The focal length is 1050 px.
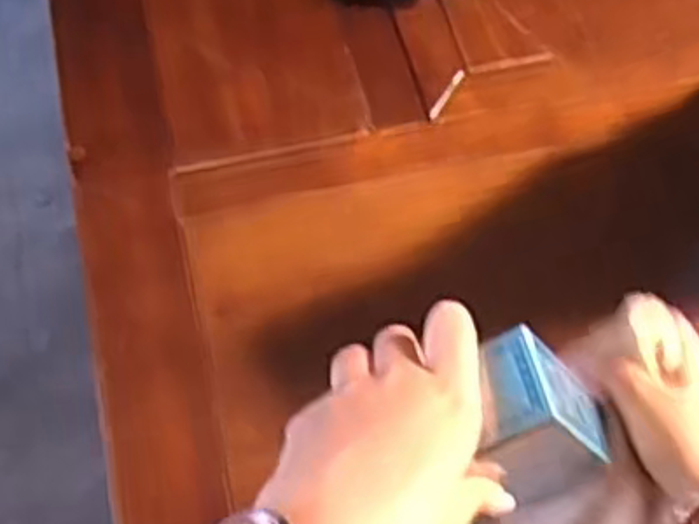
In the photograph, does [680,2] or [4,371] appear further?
[4,371]

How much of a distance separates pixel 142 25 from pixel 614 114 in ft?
1.182

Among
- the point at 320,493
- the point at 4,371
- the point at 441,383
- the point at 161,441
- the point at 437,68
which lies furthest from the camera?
the point at 4,371

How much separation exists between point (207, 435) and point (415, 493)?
297 mm

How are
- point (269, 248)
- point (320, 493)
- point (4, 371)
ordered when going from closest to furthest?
point (320, 493) < point (269, 248) < point (4, 371)

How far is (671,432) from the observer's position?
1.401 feet

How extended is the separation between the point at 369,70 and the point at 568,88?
15.1cm

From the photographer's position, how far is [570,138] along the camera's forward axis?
746 mm

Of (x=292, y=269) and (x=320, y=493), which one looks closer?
(x=320, y=493)

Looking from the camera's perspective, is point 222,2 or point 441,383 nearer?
point 441,383

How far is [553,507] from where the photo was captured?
467mm

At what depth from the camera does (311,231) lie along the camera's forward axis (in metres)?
0.711

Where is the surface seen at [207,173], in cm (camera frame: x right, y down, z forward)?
(-9.8, -6.2, 73.3)

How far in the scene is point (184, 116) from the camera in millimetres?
759

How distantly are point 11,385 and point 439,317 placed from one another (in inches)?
42.71

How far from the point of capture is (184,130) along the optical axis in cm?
75.1

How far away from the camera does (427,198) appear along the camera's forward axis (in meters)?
0.716

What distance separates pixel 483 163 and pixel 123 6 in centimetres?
30.2

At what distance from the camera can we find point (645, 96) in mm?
769

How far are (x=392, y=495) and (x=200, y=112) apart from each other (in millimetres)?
467

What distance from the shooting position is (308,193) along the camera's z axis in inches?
28.66

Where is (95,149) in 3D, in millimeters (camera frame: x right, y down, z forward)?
(-174, -78, 732)

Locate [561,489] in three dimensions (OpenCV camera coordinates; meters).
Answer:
(0.093, 0.100, 0.461)
